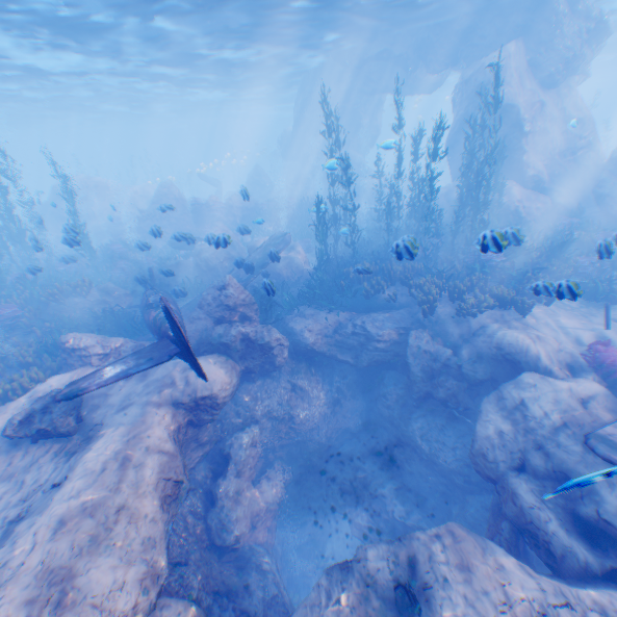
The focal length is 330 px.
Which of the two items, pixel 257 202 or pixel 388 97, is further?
pixel 388 97

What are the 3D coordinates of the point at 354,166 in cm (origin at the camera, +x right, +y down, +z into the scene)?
(469, -1449, 3423)

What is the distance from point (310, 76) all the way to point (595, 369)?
3356 centimetres

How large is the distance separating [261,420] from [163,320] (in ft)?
15.3

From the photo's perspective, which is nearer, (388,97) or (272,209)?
(272,209)

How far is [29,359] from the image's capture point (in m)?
11.1

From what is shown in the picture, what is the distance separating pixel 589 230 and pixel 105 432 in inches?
837

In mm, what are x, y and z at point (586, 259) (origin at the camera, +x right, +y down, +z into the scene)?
(11783, -2065, 14120)

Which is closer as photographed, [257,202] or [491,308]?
[491,308]

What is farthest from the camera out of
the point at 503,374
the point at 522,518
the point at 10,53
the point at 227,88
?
the point at 227,88

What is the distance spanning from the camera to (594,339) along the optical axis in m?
9.63

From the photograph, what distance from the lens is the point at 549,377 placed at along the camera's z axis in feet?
28.3

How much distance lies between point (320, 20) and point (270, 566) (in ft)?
85.5

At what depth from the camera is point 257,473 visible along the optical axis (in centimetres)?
1172

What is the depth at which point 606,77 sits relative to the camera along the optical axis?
57143 millimetres

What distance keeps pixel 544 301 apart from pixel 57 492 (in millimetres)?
15228

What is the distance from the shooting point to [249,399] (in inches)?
445

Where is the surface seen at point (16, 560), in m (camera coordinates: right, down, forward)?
(-4.51, 3.89, 5.12)

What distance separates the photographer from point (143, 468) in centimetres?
670

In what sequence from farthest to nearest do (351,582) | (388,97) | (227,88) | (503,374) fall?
(388,97), (227,88), (503,374), (351,582)

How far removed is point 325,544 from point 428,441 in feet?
25.0

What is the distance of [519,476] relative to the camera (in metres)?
7.51

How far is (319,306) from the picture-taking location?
14.2m
